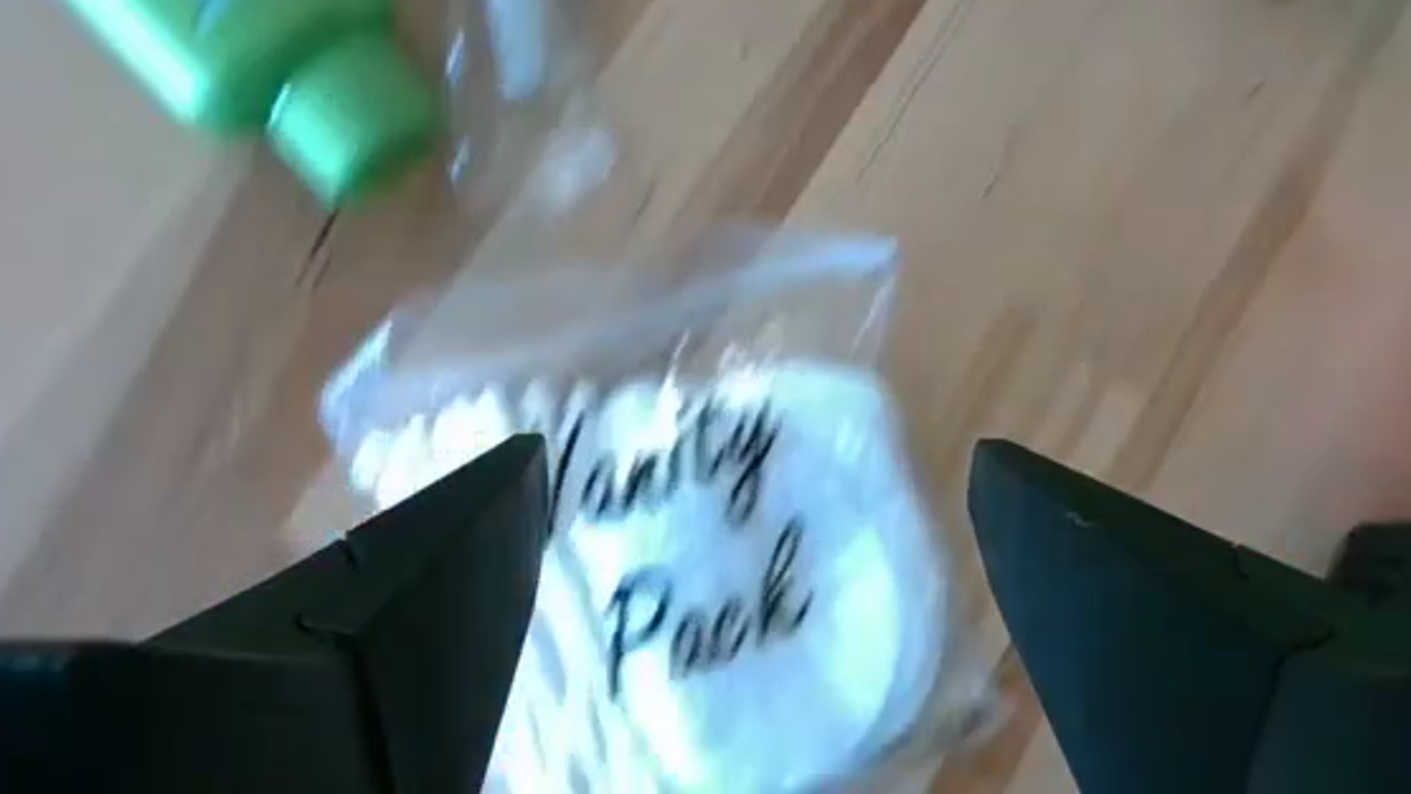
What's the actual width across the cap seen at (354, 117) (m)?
0.024 m
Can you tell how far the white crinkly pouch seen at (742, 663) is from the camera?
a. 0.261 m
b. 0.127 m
b
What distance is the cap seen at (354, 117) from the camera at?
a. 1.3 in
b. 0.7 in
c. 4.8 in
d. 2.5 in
c
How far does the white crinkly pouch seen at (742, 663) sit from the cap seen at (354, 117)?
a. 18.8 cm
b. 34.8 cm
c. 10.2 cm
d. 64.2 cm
c
